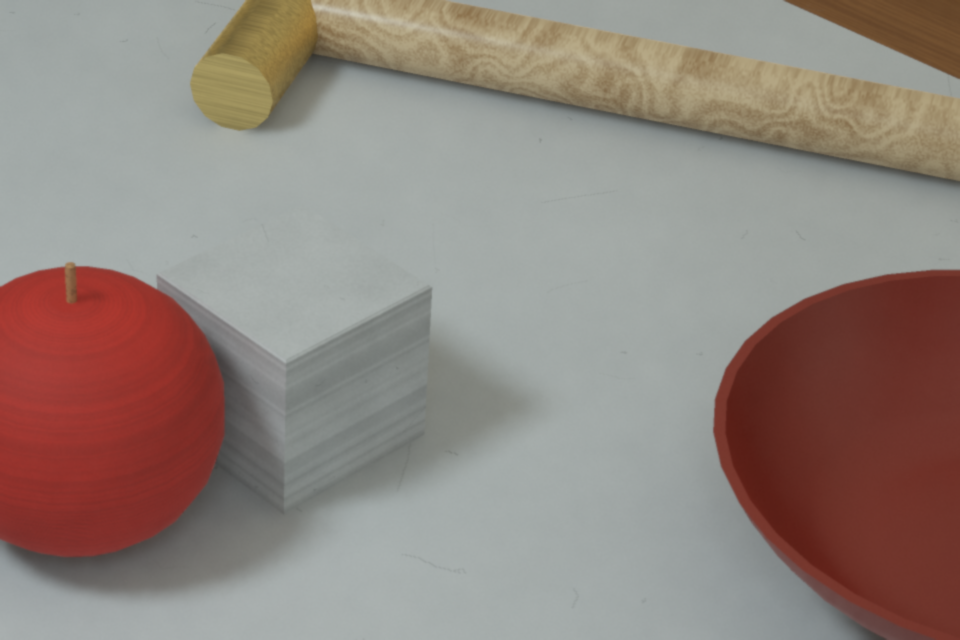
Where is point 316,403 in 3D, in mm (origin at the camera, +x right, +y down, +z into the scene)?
(-40, 21, 638)

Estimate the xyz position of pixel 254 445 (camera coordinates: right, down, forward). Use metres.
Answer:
(-0.057, 0.031, 0.646)

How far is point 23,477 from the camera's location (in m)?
0.595

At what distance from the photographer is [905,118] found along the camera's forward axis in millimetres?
781

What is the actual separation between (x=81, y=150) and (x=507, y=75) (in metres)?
0.134

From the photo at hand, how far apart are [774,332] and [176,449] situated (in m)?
0.162

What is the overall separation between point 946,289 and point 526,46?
176mm

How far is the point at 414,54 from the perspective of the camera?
0.813m

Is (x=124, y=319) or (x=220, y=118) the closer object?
(x=124, y=319)

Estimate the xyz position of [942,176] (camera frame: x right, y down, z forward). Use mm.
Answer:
(142, -44, 789)

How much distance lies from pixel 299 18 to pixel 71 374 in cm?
24.4

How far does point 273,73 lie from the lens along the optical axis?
0.786 metres

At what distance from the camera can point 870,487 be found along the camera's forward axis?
666 mm

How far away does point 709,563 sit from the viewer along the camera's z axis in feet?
2.115

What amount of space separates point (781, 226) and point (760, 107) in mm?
43

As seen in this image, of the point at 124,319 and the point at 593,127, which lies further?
the point at 593,127

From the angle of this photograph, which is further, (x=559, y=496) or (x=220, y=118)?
(x=220, y=118)

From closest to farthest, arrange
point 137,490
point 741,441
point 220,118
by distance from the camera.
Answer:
1. point 137,490
2. point 741,441
3. point 220,118

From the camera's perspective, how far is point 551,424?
0.686m

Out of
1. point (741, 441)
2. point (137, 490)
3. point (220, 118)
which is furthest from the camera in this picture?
point (220, 118)

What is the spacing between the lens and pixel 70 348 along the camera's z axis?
1.955ft

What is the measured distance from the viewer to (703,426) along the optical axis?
68.9 cm
